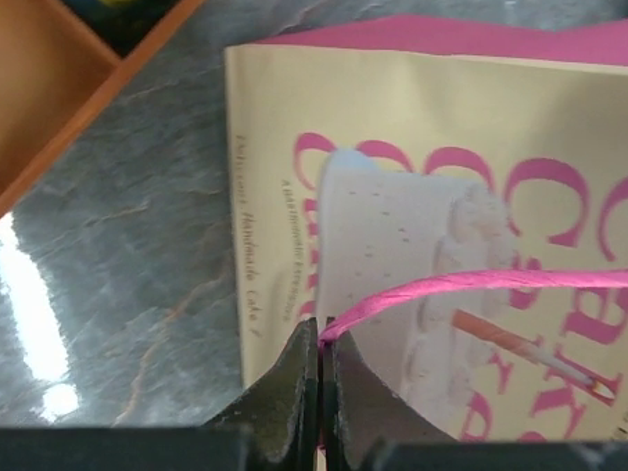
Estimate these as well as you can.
Looking at this photo, is point (39, 79) farther from the camera than point (111, 351)?
[a] Yes
[b] No
[b]
Compute the depth of point (128, 87) in camera coordinates.
[a] 0.178 m
[b] 0.464 m
[c] 0.288 m
[d] 0.111 m
[c]
Need depth of point (158, 45) from the camera.
[a] 0.244 m
[b] 0.144 m
[a]
Work out how far point (204, 413) is from point (128, 87).
[a] 0.199 m
[b] 0.098 m
[a]
closer one? point (20, 148) / point (204, 413)
[a] point (20, 148)
[b] point (204, 413)
[a]
How far back from the lens is point (25, 305)?
[a] 0.200 m
[b] 0.286 m
[c] 0.140 m
[d] 0.410 m
[b]
Measure the straight-line distance from point (25, 305) to point (111, 351).
[a] 0.158 m
[b] 0.091 m
[c] 0.052 m
[c]
